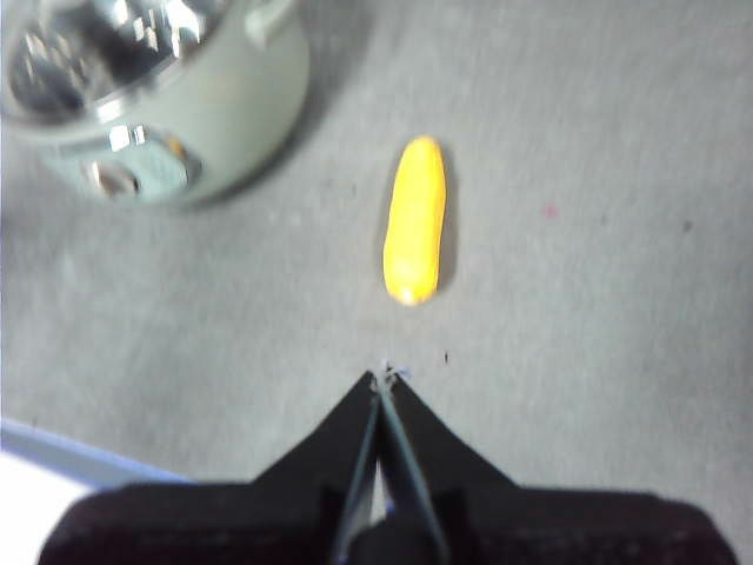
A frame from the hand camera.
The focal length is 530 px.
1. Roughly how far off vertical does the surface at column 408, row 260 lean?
83°.
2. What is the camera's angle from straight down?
26°.
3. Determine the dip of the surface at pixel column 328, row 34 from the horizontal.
0°.
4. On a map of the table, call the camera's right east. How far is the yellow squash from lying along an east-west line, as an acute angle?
83°.
